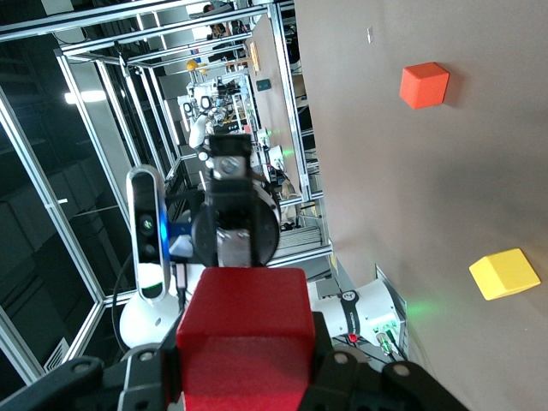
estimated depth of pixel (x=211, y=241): 24.2 cm
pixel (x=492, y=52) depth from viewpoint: 40.0 cm
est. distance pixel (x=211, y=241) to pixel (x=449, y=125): 44.6 cm
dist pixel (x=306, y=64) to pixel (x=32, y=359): 138.8 cm
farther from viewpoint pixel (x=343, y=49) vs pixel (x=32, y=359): pixel (x=32, y=359)
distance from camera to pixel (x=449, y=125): 51.5 cm
